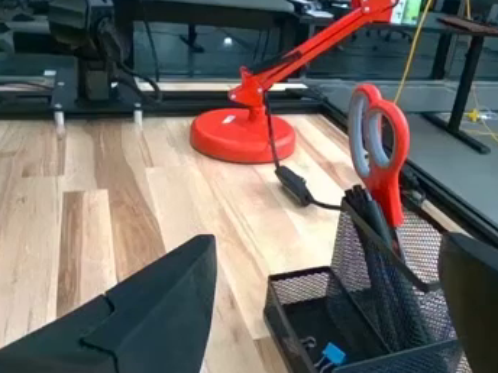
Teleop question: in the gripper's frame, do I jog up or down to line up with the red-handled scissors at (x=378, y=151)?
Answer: down
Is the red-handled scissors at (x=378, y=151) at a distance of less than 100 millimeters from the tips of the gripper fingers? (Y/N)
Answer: N
